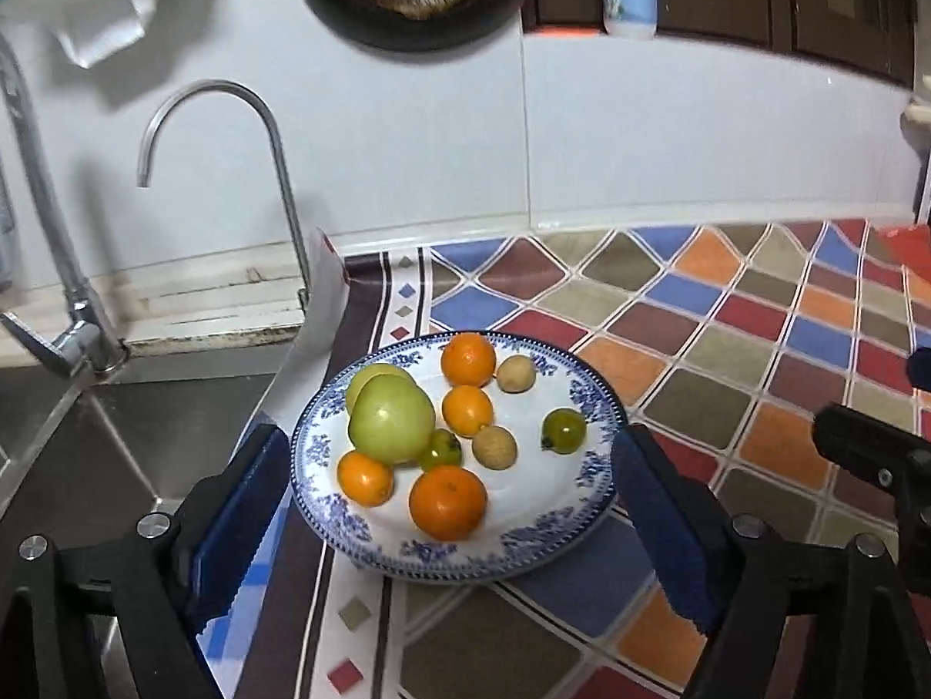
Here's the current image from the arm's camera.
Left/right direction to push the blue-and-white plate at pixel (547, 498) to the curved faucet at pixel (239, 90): left.
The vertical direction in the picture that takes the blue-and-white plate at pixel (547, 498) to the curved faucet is up.
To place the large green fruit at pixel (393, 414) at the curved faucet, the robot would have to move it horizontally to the left in the image.
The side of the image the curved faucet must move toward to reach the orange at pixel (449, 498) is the right.
